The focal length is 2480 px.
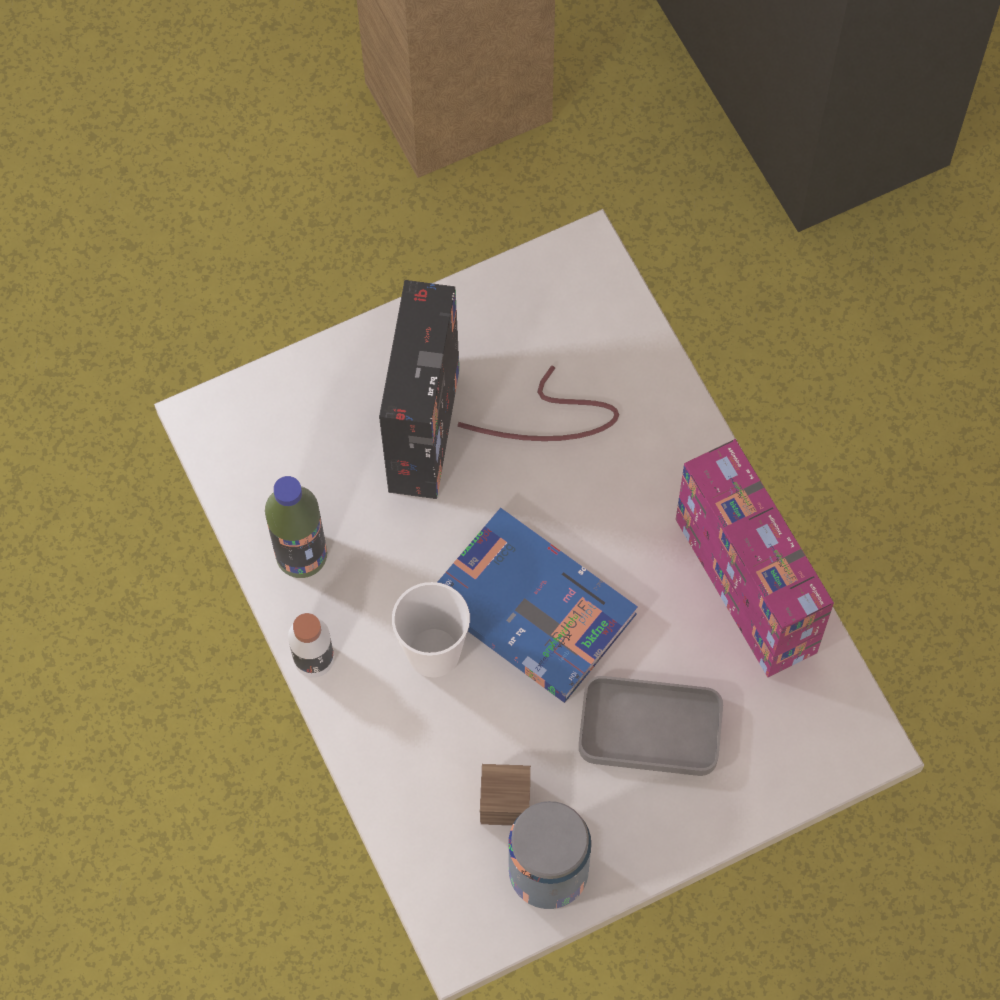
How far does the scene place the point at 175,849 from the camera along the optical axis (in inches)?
143.59

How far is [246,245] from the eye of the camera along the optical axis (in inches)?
158.97

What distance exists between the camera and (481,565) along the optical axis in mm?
2804

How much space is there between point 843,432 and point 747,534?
127.3 cm

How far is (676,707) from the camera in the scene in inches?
108.63

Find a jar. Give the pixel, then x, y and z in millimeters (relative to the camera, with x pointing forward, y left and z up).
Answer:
(549,855), at (2559, -51, -366)

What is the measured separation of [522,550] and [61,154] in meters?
1.624

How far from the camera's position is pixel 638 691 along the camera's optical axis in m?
2.767

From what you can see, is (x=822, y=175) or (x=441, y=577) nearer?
(x=441, y=577)

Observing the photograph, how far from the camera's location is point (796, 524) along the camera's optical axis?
384.1 centimetres

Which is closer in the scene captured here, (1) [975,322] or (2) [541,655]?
(2) [541,655]

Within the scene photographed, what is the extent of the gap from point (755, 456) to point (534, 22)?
754mm

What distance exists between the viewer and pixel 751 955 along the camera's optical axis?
3581mm

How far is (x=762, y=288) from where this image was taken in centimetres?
400.1

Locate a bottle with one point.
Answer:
(295,528)

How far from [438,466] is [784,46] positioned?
1223 mm

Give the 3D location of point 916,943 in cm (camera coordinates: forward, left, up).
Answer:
(358.6, -60.1, -64.0)

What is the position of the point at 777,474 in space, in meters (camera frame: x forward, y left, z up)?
(3.874, -0.433, 0.040)

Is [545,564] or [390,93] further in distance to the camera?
[390,93]
